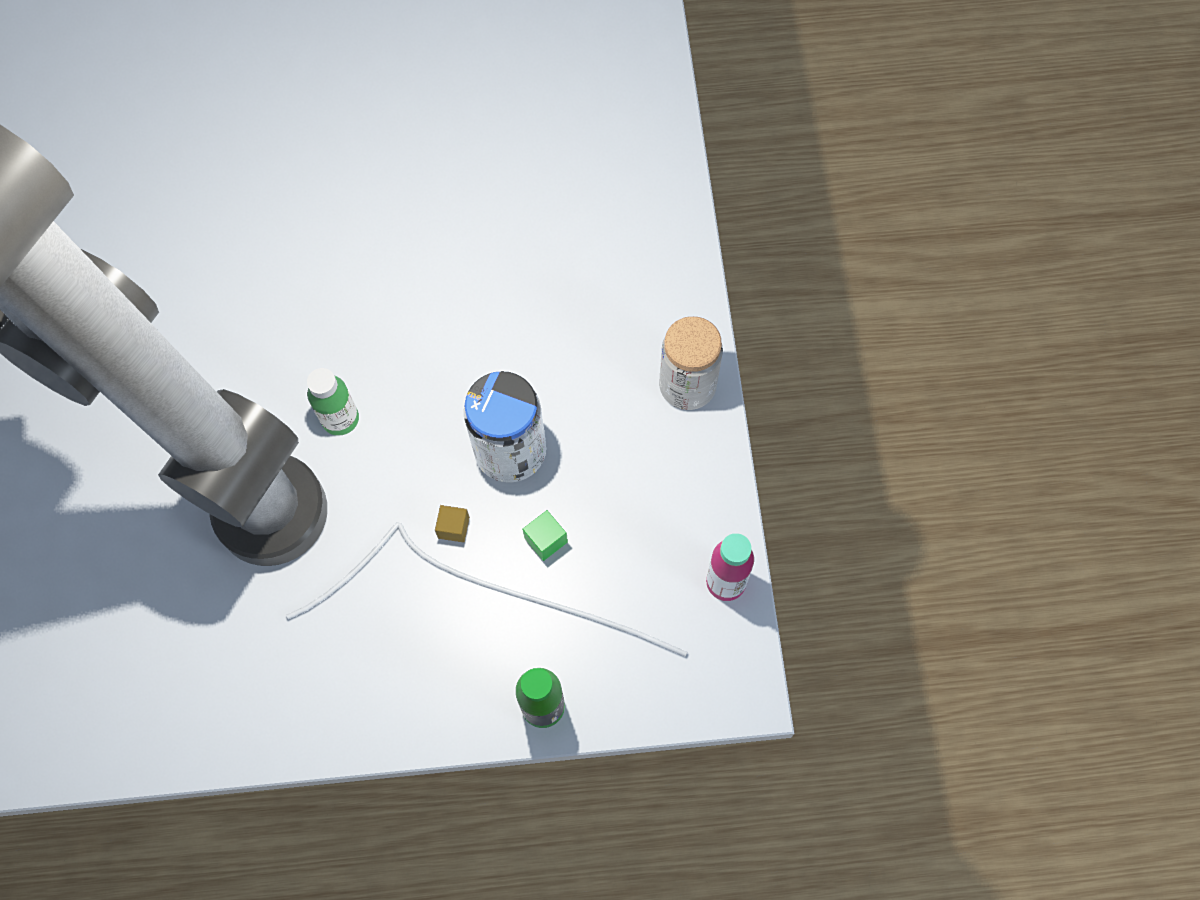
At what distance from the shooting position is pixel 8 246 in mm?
892

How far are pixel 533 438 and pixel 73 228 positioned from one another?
2.188 ft

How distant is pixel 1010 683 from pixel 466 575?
3.863 feet

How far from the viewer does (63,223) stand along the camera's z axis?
154.8 cm

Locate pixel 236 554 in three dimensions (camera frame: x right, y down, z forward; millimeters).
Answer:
(-392, 113, 1360)

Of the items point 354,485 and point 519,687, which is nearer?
point 519,687

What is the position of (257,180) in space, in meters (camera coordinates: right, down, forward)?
(-0.426, -0.335, 1.567)

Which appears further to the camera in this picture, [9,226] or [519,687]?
[519,687]

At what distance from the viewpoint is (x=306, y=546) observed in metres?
1.374

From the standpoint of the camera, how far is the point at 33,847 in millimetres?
2065

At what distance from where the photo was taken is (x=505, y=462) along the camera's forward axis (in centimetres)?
135.1

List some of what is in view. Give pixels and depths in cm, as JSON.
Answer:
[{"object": "cube", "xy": [452, 523], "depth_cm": 136.6}, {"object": "bottle", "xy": [730, 567], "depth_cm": 126.7}]

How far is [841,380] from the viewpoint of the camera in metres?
2.361

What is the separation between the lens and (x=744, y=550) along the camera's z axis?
4.110ft

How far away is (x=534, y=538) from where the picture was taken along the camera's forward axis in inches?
53.29

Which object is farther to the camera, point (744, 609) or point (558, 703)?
point (744, 609)

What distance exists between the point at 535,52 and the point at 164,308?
1.880 ft

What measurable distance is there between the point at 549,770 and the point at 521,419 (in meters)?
0.982
